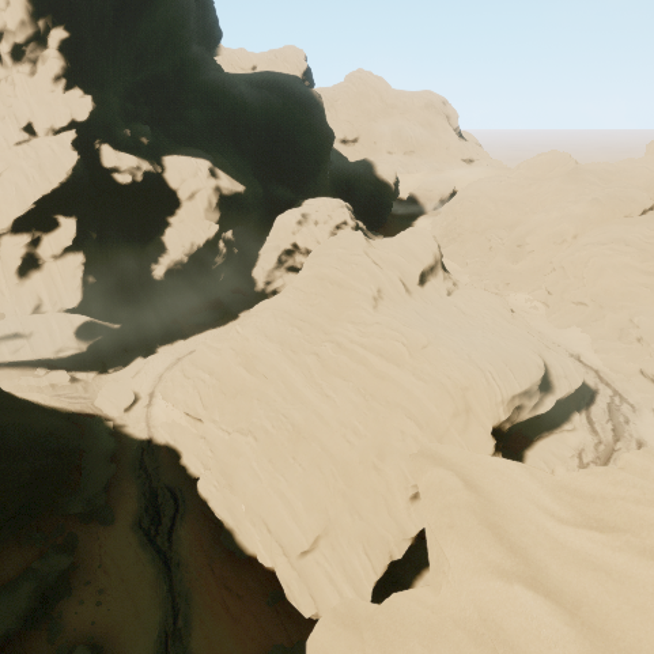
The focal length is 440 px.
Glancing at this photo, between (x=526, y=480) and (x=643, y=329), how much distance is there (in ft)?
126

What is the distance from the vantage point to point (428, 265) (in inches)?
1557

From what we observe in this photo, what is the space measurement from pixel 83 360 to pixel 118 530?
19.9 metres

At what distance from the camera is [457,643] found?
6765 mm

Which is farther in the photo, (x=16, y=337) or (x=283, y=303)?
(x=16, y=337)

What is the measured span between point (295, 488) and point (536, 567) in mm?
20766

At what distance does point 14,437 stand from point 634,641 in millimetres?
30363

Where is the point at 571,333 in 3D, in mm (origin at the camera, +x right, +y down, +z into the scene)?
(25562, 682, 44476)

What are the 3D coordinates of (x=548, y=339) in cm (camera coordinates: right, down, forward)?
(2339, 126, 4504)

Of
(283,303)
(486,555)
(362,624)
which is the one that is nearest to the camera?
(486,555)

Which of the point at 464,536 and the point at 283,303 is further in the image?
the point at 283,303

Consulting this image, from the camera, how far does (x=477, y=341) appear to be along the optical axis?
30614mm

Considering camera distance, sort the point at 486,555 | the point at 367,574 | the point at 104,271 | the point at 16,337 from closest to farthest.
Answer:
the point at 486,555 → the point at 367,574 → the point at 16,337 → the point at 104,271

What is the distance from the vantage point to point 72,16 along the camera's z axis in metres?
42.6

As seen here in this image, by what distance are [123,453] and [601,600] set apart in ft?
117

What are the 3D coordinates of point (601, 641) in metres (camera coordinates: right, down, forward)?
(3.48, 3.97, 5.45)

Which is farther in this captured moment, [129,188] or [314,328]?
[129,188]

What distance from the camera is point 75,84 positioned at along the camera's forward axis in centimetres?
4489

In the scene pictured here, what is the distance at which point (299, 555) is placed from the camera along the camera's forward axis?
81.0 ft

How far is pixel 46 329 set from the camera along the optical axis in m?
41.4

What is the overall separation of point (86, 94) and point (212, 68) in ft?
89.2

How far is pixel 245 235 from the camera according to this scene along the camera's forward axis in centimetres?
5776

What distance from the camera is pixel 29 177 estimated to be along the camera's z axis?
40897 millimetres
